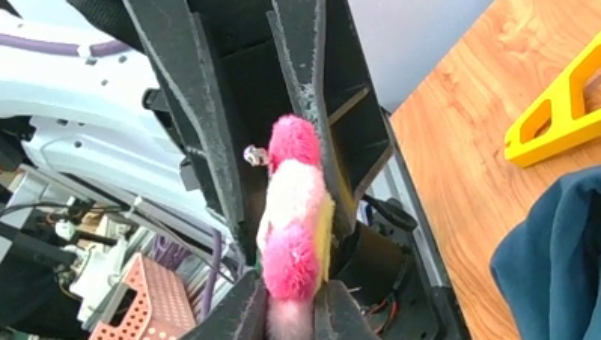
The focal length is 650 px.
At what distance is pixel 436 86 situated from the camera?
2.364 ft

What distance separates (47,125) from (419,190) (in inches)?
13.41

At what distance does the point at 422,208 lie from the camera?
2.029 ft

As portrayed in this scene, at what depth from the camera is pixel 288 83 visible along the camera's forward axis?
18.7cm

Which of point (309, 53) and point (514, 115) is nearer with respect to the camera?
point (309, 53)

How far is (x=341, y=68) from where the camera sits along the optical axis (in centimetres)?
22.3

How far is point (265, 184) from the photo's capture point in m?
0.18

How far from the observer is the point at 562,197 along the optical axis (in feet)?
1.00

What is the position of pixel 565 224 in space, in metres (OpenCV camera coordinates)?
(0.127, 0.026, 0.305)

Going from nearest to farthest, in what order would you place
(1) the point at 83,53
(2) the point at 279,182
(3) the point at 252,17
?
1. (2) the point at 279,182
2. (3) the point at 252,17
3. (1) the point at 83,53

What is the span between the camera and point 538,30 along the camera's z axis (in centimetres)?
60.4

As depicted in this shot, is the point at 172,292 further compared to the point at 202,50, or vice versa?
the point at 172,292

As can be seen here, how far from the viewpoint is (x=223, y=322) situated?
0.11 metres

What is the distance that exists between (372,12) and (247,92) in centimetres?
57.5

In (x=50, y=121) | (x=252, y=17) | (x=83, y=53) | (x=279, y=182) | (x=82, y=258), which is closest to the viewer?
(x=279, y=182)

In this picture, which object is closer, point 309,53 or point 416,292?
point 309,53

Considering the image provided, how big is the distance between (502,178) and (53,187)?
523 millimetres

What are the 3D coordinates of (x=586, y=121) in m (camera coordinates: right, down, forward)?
(0.199, -0.034, 0.444)

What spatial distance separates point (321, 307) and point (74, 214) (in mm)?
1380

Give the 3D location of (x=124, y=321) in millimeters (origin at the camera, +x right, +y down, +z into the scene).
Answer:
(-303, 261, 1107)

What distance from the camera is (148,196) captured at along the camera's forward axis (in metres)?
0.54

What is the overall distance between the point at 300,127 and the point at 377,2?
0.65m
